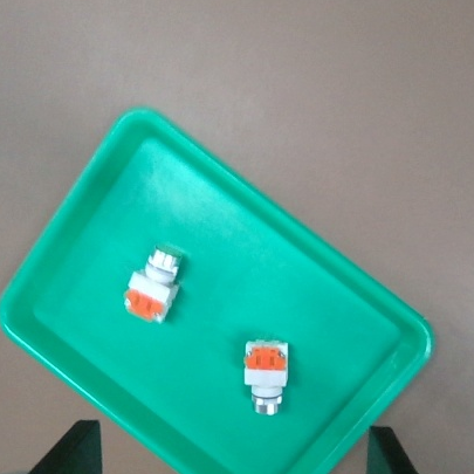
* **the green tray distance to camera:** 16.1 in
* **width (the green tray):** 13.3 in
